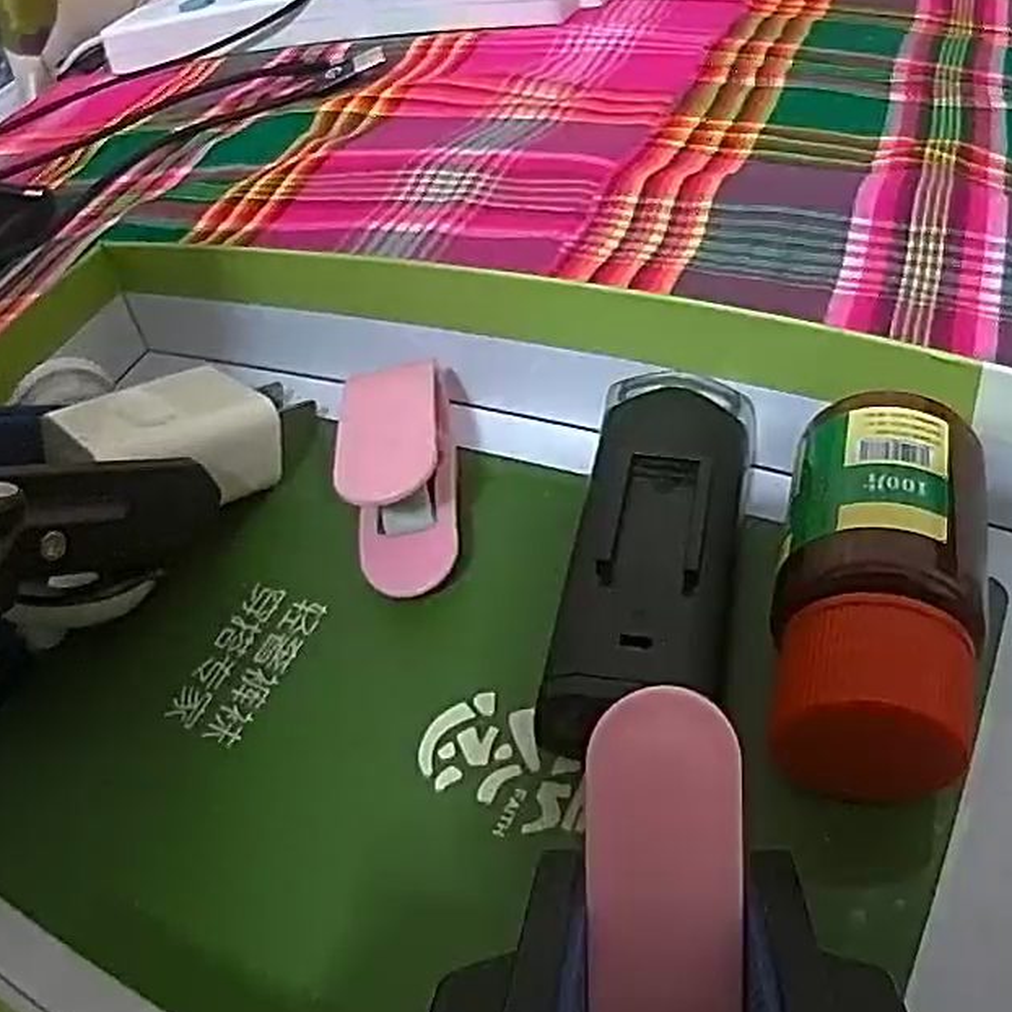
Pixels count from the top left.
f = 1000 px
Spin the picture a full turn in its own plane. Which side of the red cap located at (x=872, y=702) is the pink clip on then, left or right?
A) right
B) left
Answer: B
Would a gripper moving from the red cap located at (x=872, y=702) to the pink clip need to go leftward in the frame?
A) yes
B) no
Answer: A
